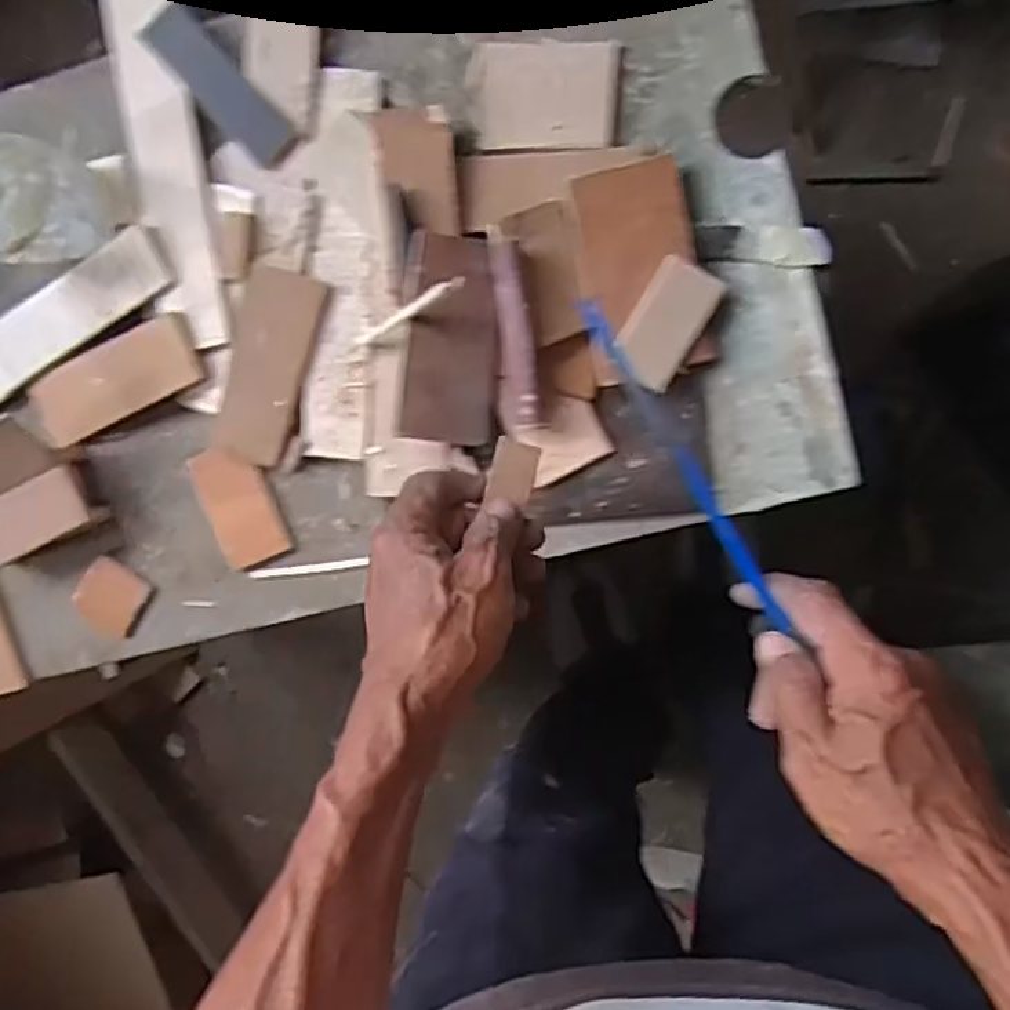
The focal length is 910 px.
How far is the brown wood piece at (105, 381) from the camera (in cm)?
54.3
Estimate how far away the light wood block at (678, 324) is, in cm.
49.3
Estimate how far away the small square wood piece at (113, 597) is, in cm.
57.2
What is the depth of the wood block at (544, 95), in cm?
50.2
